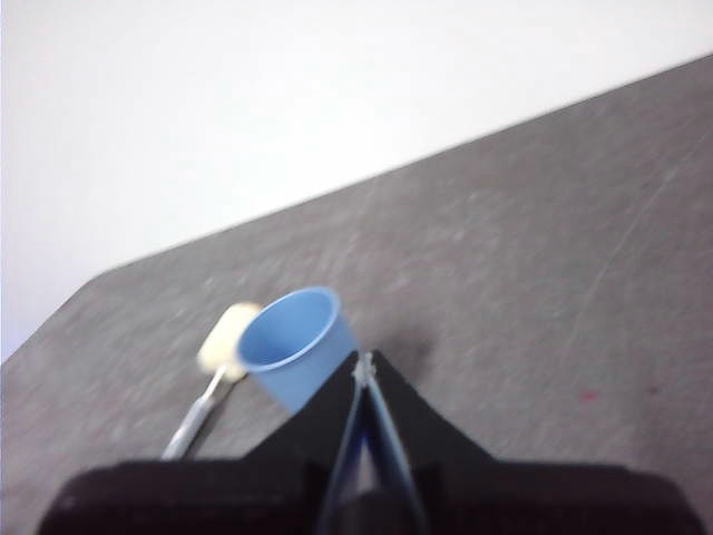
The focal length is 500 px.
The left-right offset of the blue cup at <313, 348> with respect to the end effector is 0.032 metres to the left.
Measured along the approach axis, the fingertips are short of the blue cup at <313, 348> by 0.163 metres.
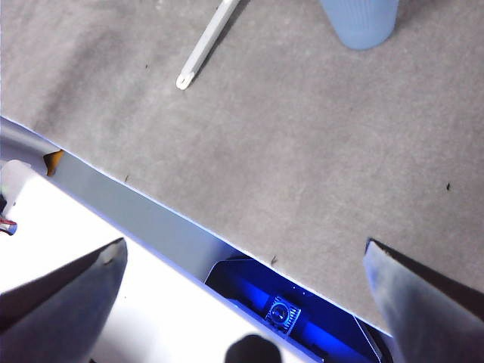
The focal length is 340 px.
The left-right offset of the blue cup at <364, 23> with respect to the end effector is 0.100 metres to the right.
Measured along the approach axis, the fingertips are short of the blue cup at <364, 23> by 0.207 metres.
